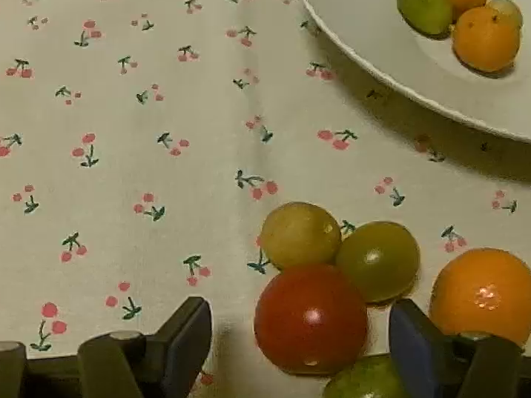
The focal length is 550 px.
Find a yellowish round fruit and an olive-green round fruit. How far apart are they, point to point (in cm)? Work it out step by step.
Yellowish round fruit: pixel (300, 235), depth ≈ 19.3 cm
Olive-green round fruit: pixel (377, 261), depth ≈ 19.1 cm
Gap across the image ≈ 2.8 cm
Depth gap = 19.3 - 19.1 = 0.2 cm
Total distance = √(gap across the image² + depth gap²) = √(2.8² + 0.2²) = 2.8 cm
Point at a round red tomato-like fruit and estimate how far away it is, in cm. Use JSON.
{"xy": [309, 318], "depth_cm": 16.5}
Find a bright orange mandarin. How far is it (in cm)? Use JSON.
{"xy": [483, 296], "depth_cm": 17.1}
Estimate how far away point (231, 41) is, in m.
0.27
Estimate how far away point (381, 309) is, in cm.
20.1
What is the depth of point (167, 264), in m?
0.20
